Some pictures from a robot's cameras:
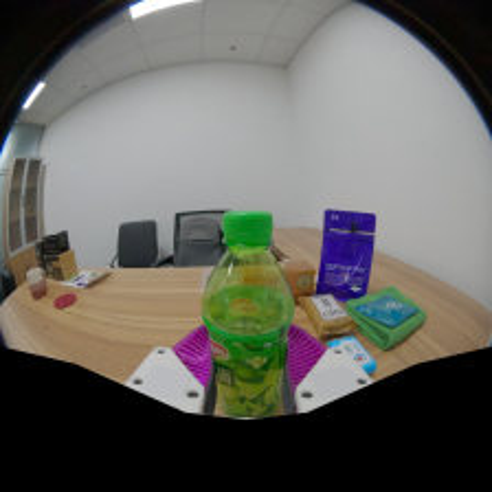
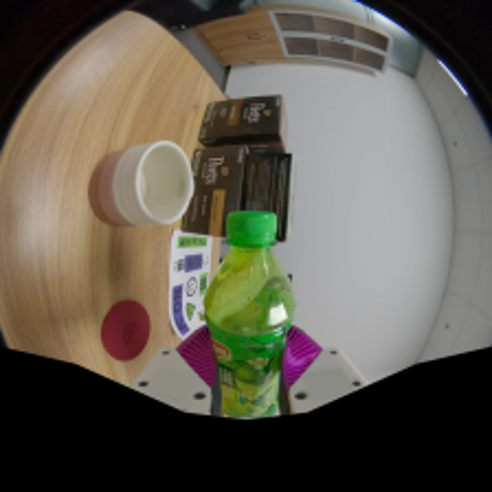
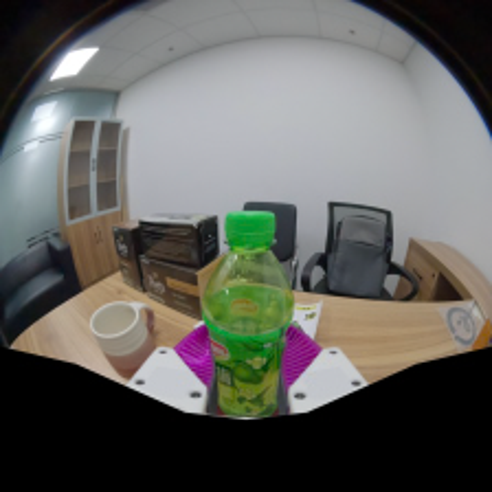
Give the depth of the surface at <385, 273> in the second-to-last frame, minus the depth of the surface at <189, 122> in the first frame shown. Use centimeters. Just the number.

-18.4

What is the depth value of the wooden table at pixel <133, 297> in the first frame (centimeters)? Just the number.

38.6

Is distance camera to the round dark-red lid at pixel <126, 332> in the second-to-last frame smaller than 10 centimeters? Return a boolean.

false

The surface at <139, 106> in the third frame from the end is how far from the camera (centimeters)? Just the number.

124.1

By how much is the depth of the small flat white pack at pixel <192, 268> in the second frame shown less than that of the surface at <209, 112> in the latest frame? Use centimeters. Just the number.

97.7

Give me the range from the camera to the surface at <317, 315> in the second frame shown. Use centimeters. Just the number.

135.9

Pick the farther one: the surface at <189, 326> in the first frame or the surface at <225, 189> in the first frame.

surface at <225, 189> in the first frame

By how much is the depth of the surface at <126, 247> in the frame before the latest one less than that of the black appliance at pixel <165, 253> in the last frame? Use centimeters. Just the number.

10.4

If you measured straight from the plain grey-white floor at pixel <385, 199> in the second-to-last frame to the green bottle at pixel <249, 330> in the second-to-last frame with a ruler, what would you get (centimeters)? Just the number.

155.8

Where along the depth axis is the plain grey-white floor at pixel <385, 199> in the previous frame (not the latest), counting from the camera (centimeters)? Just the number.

115.6

